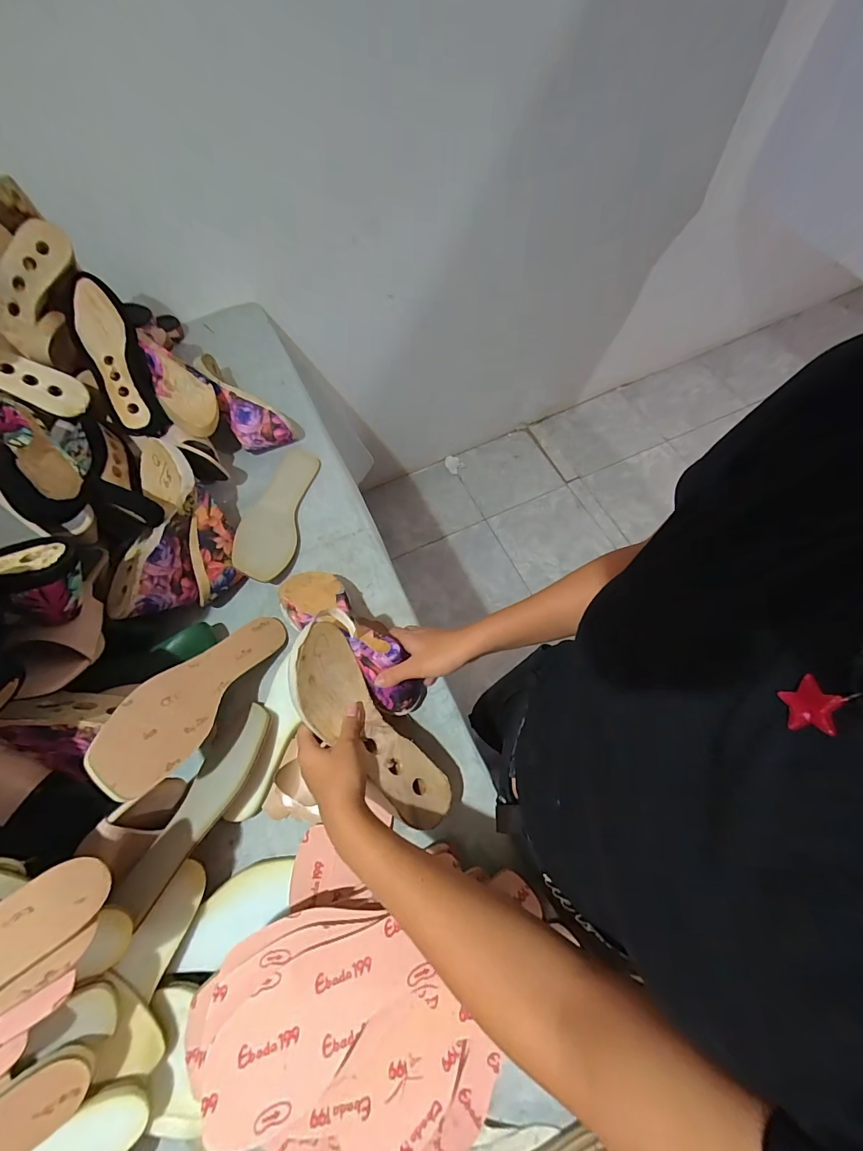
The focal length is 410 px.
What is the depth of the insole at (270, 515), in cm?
62.9
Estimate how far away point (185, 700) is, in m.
0.464
